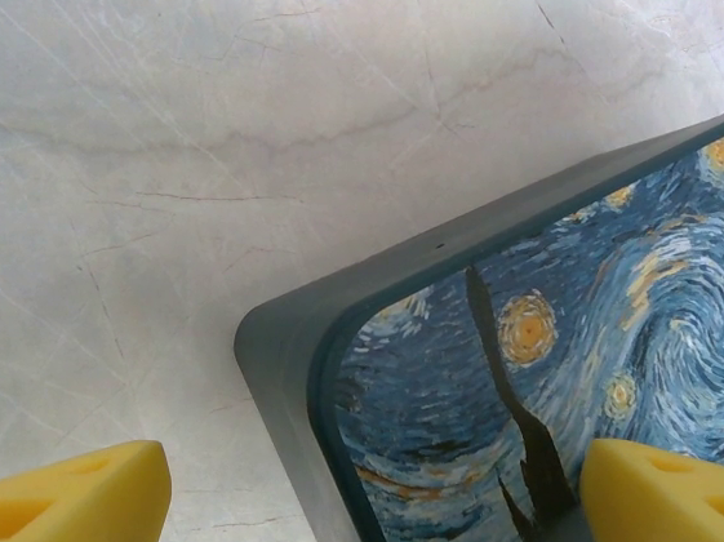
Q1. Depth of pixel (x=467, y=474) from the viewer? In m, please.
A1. Maybe 0.081 metres.

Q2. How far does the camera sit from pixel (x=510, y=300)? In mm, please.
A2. Maybe 85 millimetres.

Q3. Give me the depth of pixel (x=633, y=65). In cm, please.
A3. Looks like 21.4 centimetres.

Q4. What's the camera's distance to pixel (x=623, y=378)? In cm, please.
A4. Pixel (x=623, y=378) sits about 9.6 centimetres away.

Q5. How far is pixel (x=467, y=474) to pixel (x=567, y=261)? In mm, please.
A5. I get 41 millimetres.

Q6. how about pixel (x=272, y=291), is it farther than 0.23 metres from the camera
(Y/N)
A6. N

